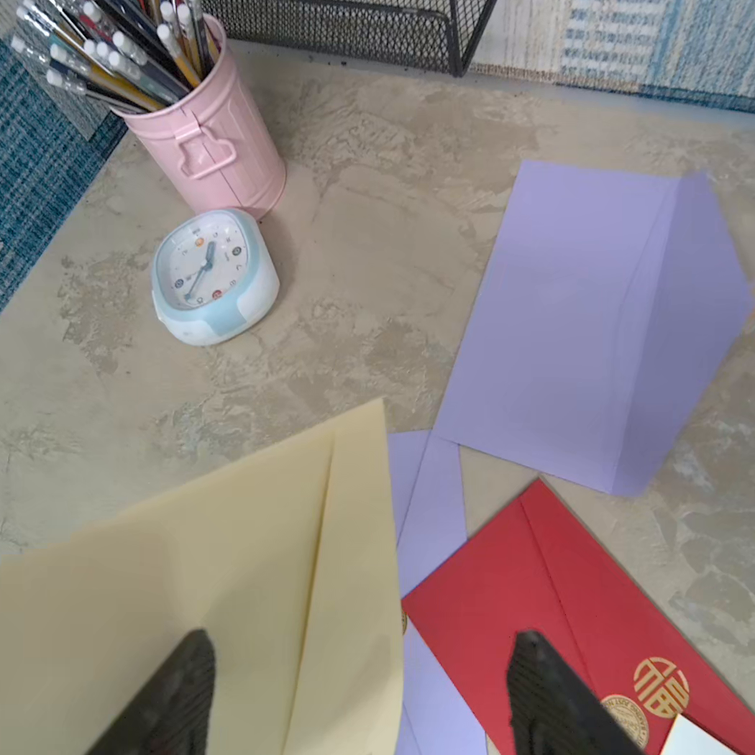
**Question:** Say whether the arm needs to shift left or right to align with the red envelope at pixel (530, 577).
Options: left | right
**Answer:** right

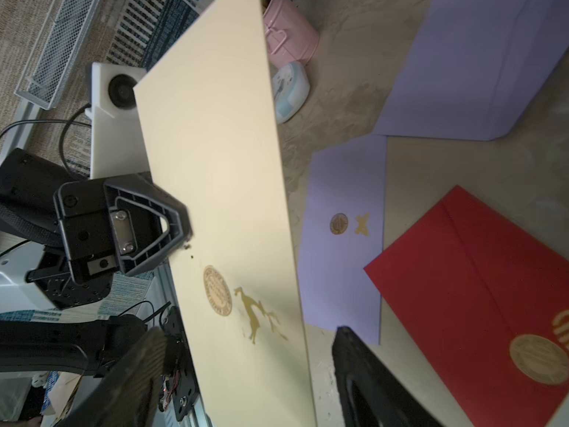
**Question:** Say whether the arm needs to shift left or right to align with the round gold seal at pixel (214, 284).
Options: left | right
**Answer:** left

